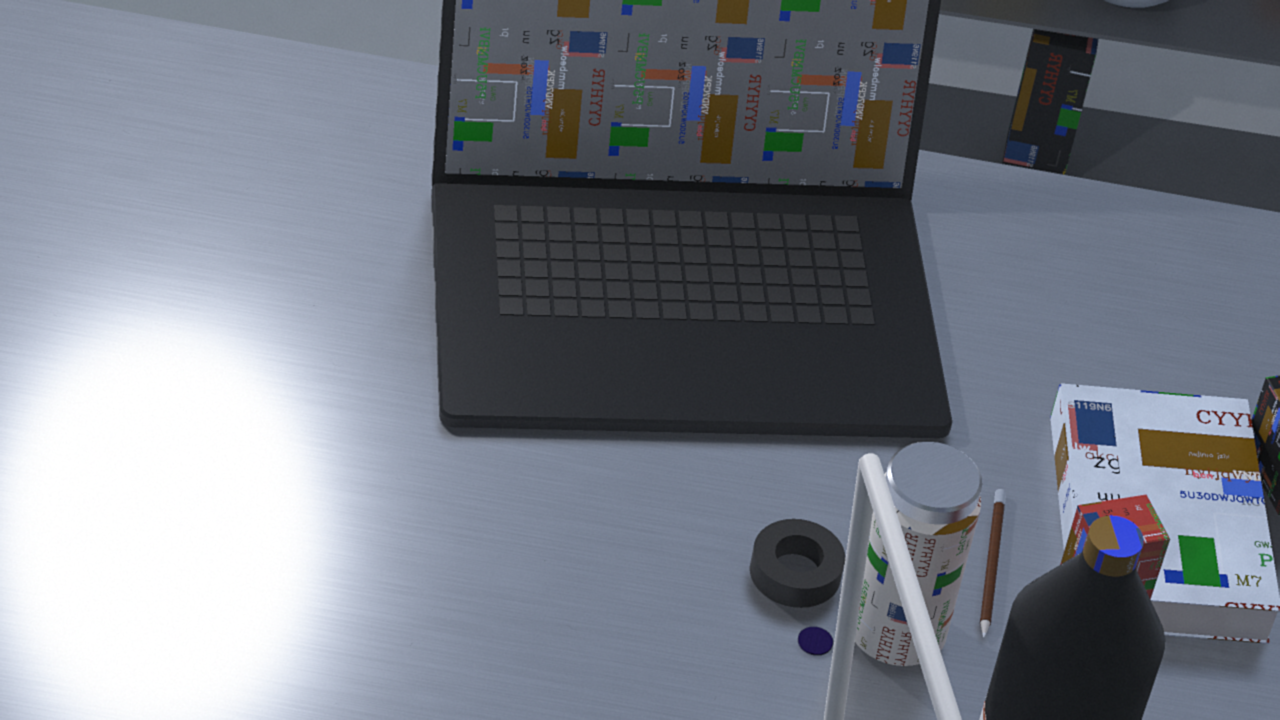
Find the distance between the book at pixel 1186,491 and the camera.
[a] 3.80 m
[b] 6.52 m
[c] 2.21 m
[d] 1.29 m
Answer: [c]
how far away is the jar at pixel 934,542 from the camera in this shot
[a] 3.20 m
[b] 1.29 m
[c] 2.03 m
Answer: [c]
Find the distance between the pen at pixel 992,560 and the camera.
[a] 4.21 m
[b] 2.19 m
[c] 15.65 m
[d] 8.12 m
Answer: [b]
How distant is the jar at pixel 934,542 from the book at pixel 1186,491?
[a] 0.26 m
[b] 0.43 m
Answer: [a]
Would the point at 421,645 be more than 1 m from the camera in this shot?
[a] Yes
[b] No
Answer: [a]
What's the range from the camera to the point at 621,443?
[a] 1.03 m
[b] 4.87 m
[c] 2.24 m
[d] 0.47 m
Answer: [c]
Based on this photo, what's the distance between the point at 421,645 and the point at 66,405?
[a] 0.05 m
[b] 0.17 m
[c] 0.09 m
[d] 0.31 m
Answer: [d]
